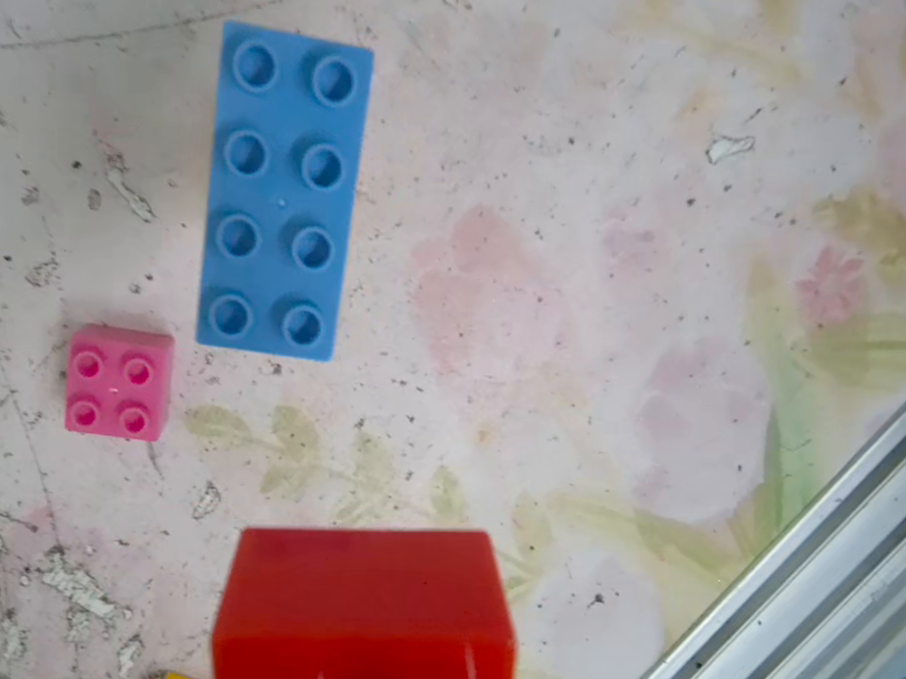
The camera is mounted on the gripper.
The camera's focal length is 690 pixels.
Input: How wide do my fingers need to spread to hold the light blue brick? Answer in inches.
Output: 1.2
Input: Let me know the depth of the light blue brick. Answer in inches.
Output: 5.6
